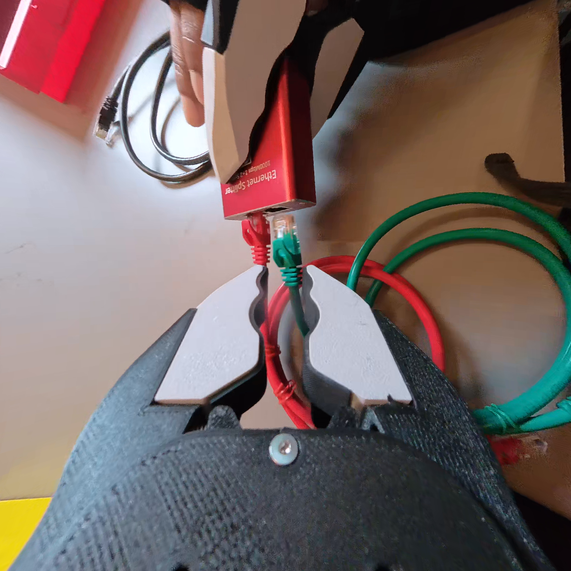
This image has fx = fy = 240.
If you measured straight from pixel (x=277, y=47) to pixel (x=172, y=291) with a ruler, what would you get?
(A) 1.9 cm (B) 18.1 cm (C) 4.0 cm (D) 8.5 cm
(B)
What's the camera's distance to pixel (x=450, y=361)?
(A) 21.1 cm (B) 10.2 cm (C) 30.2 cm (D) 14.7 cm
(D)
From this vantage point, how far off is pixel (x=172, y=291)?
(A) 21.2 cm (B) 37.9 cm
(A)
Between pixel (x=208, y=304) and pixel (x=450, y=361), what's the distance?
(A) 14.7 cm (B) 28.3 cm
(A)
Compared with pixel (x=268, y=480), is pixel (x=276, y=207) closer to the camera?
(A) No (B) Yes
(A)
